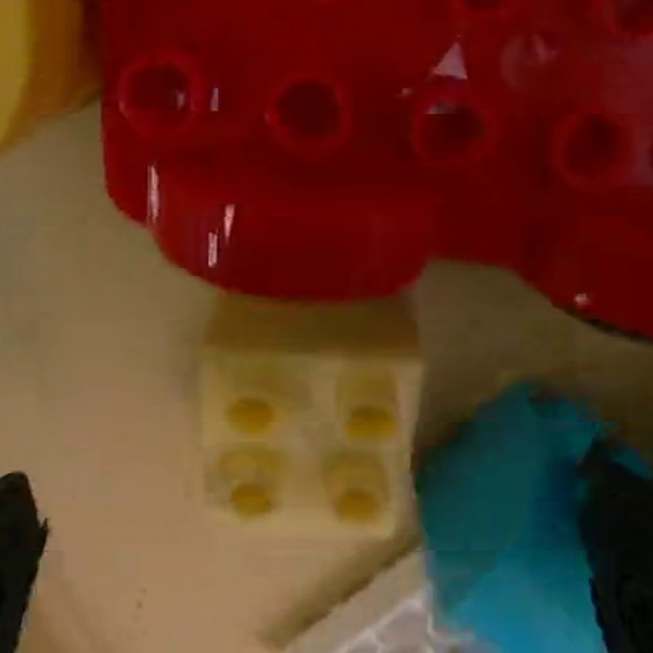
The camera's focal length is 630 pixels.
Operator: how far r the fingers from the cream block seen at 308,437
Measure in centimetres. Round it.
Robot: 1 centimetre
